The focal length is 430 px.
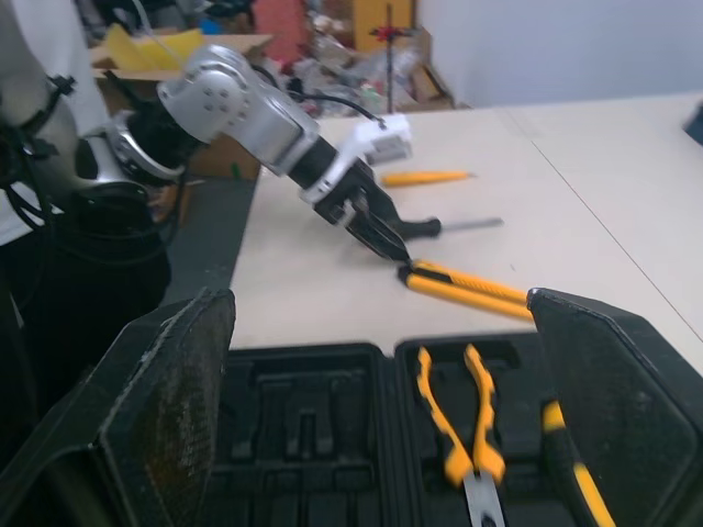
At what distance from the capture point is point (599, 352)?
7.2 cm

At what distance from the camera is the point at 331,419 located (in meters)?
0.276

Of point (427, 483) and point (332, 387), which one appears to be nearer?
point (427, 483)

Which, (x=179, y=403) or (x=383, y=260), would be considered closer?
(x=179, y=403)

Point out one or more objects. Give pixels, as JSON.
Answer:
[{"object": "dark grey floor", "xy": [210, 220]}]

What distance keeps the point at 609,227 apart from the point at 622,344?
1.399ft

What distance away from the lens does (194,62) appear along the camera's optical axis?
32.4cm

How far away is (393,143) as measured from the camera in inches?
14.66

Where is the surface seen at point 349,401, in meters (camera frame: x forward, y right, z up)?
(0.285, -0.001, -0.090)

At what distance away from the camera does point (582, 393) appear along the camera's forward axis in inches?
3.06

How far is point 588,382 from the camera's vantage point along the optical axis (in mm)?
76

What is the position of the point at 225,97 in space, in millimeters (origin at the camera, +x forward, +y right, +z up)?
(326, -96, 128)

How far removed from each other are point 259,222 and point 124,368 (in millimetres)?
432

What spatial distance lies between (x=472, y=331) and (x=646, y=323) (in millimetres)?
281

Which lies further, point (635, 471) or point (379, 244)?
point (379, 244)

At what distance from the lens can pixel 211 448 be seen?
81mm

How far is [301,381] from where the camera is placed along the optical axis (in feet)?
1.000

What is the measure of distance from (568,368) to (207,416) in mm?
69
